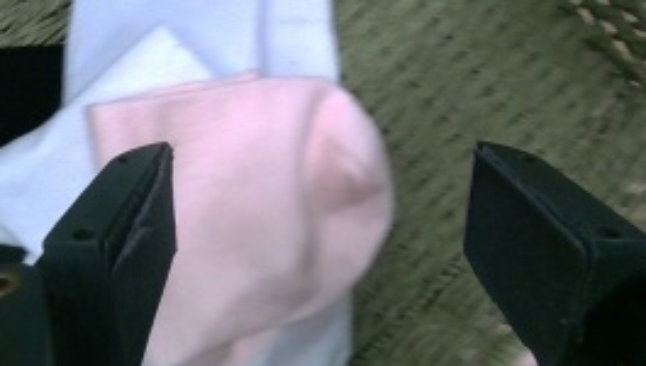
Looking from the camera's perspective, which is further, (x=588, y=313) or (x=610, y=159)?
(x=610, y=159)

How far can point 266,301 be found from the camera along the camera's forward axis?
0.169 meters

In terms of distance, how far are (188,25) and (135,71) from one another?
0.032m

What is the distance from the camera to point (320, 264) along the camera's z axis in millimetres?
181

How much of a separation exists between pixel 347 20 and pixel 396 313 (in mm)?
122

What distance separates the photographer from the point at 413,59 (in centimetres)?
23.1

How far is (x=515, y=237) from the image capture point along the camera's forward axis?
0.294 feet

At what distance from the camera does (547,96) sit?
0.808 feet

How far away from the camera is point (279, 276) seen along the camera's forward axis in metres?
0.169

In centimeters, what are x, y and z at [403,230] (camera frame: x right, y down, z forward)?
(3.2, 1.9, 22.2)

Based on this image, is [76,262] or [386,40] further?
[386,40]

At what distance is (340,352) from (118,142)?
10.2 centimetres

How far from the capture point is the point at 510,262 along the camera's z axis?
9.2cm

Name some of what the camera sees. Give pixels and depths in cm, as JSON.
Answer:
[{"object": "folded pink sock", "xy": [279, 208], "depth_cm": 16.6}]

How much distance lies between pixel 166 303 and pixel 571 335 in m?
0.113

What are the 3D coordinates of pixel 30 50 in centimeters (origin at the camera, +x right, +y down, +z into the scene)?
(-10.8, -4.9, 18.2)

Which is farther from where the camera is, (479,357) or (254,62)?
(254,62)

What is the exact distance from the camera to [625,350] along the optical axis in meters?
0.077
